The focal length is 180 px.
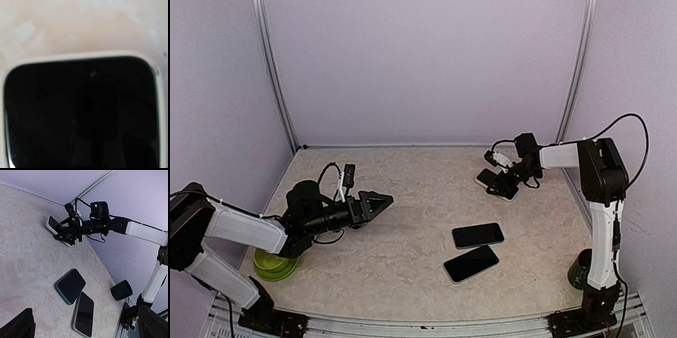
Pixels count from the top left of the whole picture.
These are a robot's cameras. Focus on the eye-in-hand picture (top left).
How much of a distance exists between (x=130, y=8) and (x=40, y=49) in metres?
0.07

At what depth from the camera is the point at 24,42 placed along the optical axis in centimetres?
11.5

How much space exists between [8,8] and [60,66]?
78 millimetres

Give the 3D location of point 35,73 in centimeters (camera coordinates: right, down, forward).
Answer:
(-2.2, -0.5, 7.8)

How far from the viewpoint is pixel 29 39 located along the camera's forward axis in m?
0.12

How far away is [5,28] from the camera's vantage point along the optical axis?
0.12 m

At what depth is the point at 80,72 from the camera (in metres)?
0.08

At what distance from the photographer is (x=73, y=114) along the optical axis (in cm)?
7.6

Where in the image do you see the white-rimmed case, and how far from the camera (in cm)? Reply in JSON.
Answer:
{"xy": [80, 112], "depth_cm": 7.5}

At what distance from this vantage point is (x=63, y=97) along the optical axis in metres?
0.08

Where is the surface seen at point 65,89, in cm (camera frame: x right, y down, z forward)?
(-0.8, 0.2, 7.8)

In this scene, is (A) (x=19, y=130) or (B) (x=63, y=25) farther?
(B) (x=63, y=25)

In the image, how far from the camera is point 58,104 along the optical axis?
0.08 metres

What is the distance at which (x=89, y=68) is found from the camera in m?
0.08

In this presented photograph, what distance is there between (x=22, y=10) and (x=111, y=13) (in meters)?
0.06

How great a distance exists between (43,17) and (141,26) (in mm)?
68

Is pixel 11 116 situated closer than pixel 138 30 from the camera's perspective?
Yes
